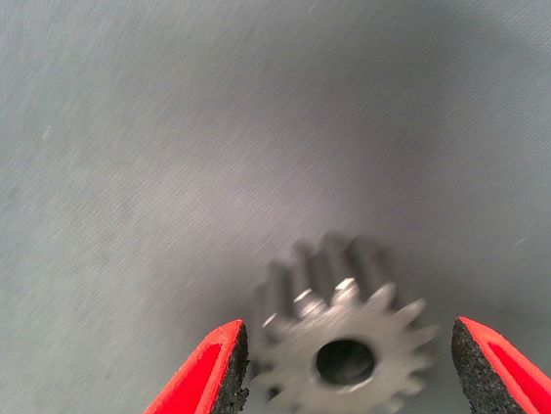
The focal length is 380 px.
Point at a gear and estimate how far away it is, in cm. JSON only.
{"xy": [337, 356], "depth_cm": 9.2}
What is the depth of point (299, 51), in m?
0.08
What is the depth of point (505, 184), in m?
0.10
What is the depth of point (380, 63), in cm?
8.2
